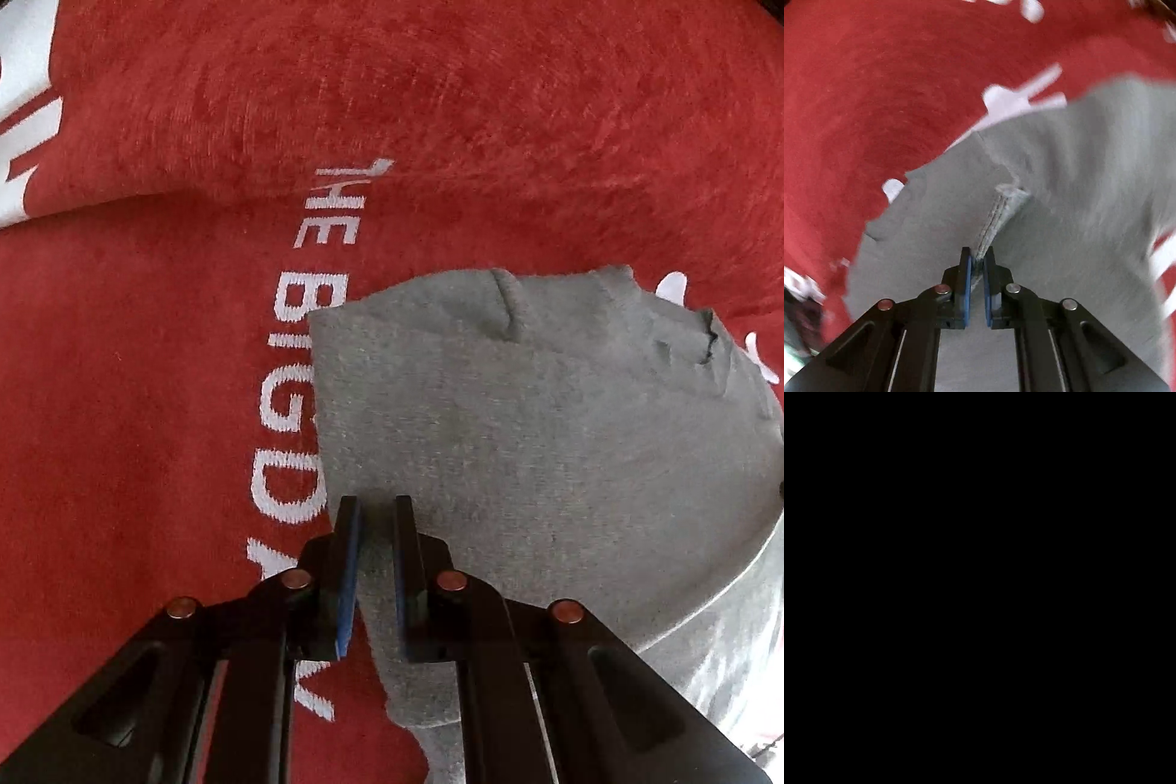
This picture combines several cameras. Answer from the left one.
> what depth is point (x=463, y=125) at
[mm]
126 mm
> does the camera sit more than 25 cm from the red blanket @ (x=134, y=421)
no
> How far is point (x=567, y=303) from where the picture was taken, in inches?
7.0 in
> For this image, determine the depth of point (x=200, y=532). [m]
0.116 m
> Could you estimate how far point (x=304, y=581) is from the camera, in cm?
7.8 cm
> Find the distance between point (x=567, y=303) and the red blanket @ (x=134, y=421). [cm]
21.2 cm
